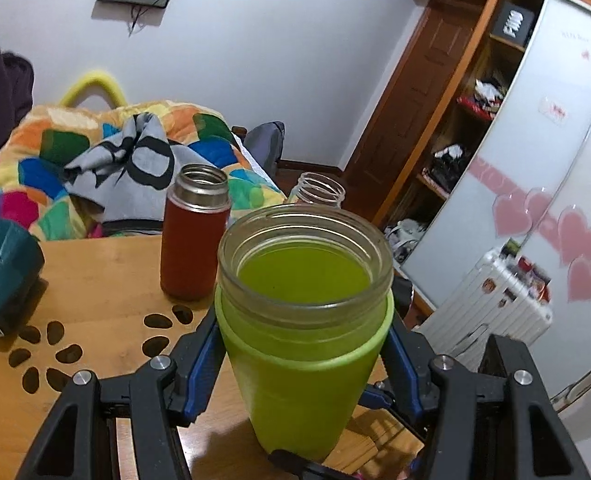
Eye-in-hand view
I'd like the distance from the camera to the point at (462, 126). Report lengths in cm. around 143.0 centimeters
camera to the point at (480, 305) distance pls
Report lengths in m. around 0.823 meters
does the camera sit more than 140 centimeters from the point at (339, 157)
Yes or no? yes
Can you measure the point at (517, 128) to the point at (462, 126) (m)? around 0.476 meters
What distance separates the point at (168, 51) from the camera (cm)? around 125.5 centimeters
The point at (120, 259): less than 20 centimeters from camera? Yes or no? no
